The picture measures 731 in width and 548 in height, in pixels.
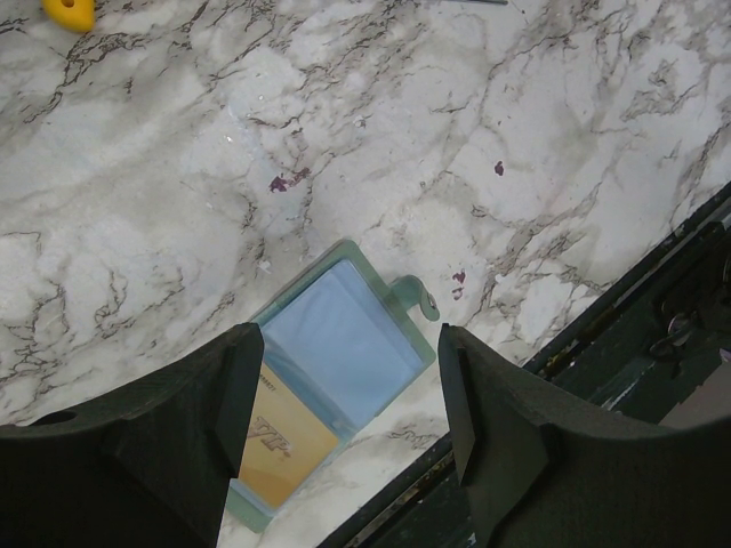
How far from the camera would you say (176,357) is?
24.6 centimetres

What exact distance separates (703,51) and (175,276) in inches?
17.46

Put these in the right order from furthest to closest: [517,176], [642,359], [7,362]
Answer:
[642,359] > [517,176] > [7,362]

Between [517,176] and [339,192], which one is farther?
[517,176]

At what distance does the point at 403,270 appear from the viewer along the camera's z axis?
0.291 metres

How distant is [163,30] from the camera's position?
0.220m

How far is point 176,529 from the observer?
0.276 feet

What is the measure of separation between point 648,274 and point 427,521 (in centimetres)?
27.4

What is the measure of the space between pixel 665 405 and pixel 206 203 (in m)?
0.433

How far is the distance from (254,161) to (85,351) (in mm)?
132

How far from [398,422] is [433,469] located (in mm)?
56

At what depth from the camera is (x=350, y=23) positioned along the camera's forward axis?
0.835 feet

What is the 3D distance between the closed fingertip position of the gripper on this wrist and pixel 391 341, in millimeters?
140

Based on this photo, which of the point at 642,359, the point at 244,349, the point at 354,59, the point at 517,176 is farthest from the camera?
the point at 642,359

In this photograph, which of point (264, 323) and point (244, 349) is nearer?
point (244, 349)

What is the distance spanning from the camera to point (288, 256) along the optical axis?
0.856 ft

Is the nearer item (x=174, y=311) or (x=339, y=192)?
(x=174, y=311)

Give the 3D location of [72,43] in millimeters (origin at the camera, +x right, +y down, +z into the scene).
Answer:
(-139, -110, 207)

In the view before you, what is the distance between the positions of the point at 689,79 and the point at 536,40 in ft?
0.535

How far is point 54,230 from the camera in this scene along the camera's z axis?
215 mm

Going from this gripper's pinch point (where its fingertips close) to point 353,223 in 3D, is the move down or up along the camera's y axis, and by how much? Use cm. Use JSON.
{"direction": "up", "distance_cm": 5.3}

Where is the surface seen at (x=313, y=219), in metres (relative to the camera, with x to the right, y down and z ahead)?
(-0.033, -0.035, 0.263)

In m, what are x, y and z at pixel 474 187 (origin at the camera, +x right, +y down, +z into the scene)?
(0.071, -0.062, 0.302)

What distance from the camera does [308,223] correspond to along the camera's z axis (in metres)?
0.262

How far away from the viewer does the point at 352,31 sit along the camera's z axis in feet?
0.839

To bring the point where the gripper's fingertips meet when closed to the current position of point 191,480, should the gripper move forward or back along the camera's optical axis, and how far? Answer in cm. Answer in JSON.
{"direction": "back", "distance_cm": 5.8}

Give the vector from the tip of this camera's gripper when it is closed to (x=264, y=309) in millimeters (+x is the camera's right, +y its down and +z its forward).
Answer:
(-54, -1, 110)
